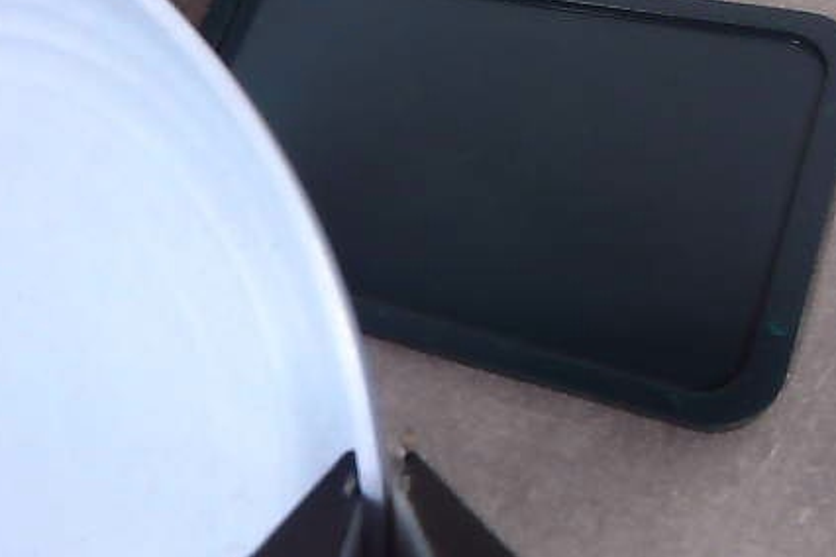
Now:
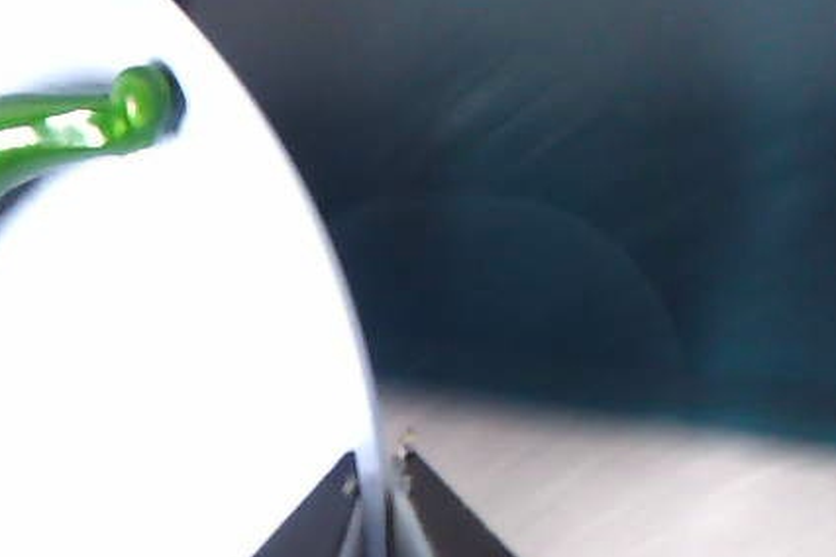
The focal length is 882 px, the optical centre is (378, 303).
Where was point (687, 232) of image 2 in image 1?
[592, 265]
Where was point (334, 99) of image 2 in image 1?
[374, 127]
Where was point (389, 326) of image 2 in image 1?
[376, 284]
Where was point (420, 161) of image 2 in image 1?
[426, 182]
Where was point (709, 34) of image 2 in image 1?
[631, 152]
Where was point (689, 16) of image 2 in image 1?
[622, 139]
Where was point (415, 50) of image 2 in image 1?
[440, 111]
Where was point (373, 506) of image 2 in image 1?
moved
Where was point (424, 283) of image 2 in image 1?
[409, 261]
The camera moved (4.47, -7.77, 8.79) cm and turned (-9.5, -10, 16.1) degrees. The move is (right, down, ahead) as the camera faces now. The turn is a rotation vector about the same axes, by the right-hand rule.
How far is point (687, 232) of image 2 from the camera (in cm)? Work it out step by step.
In image 1: (592, 265)
Lens distortion: small
Corrected for the turn = (592, 265) rotated by (9.5, 10, -16.1) degrees = (728, 24)
Parallax in y = 24 − 232 = -208 px
Pixels from centre = 24 − 303 = -279 px
Depth = (focal length × move down − pixels from centre × move ahead) ÷ parallax = (882 × (-7.77) − (-279) × 8.79) ÷ (-208) = (-6853.14 − (-2452.41)) ÷ (-208) = -4400.73 ÷ (-208) = 21.2 cm
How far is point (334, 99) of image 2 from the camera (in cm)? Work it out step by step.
In image 1: (374, 127)
Lens distortion: small
Corrected for the turn = (374, 127) rotated by (9.5, 10, -16.1) degrees = (458, -46)
Parallax in y = -46 − 99 = -145 px
Pixels from centre = -46 − 303 = -349 px
Depth = (focal length × move down − pixels from centre × move ahead) ÷ parallax = (882 × (-7.77) − (-349) × 8.79) ÷ (-145) = (-6853.14 − (-3067.71)) ÷ (-145) = -3785.43 ÷ (-145) = 26.1 cm
